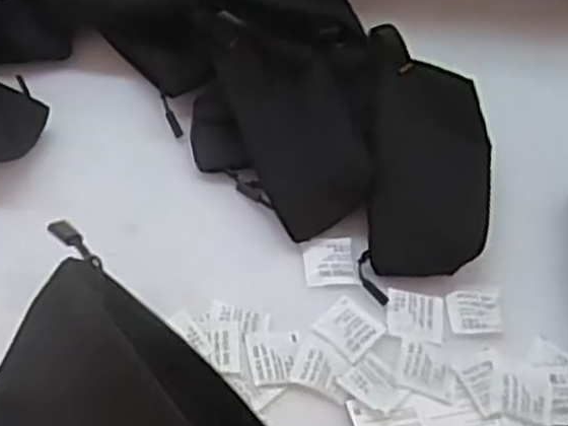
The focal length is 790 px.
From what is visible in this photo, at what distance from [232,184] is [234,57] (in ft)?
0.354

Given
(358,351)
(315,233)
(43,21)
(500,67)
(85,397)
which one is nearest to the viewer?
(85,397)

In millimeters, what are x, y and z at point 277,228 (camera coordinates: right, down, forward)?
(-6, 12, 630)

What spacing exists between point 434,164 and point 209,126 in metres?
0.182

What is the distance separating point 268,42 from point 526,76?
0.291 meters

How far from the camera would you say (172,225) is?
63.5 cm

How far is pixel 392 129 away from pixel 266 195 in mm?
115

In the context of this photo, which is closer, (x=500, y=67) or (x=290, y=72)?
(x=290, y=72)

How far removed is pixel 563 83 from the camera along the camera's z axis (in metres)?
0.827

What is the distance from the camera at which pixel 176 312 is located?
0.570 metres

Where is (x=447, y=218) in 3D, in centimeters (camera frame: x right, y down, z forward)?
(12.5, 0.4, 63.9)

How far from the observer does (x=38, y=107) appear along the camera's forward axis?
0.636 metres

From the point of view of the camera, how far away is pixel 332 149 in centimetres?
64.6

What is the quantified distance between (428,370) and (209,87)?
11.53 inches

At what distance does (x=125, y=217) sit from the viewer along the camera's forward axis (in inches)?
24.85

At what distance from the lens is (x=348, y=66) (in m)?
0.676

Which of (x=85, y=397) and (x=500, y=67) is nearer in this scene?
(x=85, y=397)

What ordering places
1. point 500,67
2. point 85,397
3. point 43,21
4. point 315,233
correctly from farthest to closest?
point 500,67 > point 43,21 > point 315,233 > point 85,397

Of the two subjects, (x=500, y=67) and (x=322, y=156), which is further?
(x=500, y=67)

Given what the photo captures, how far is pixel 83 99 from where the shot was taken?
0.670m

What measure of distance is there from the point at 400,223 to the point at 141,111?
9.26 inches

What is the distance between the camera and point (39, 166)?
2.074 feet

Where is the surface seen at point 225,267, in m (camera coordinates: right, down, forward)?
(-0.046, 0.042, 0.619)
